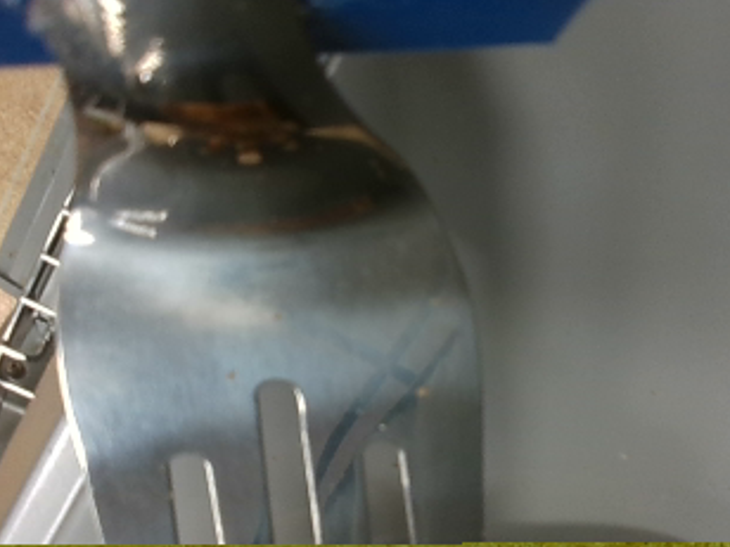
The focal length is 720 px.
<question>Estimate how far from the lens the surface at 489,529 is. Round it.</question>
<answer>14cm</answer>
